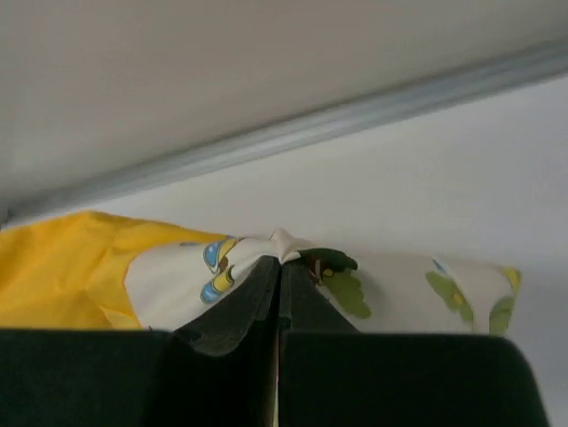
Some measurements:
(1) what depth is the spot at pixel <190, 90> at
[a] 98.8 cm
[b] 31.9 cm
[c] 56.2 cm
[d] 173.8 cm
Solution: [c] 56.2 cm
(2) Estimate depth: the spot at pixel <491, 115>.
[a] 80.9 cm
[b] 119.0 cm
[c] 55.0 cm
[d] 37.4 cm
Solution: [c] 55.0 cm
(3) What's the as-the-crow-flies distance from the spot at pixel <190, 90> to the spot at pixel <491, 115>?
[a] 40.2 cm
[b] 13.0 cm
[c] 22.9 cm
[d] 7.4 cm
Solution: [a] 40.2 cm
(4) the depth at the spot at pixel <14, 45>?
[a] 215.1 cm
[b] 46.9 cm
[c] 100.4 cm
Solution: [b] 46.9 cm
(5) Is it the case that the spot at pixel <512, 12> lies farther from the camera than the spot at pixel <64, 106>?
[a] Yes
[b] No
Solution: [b] No
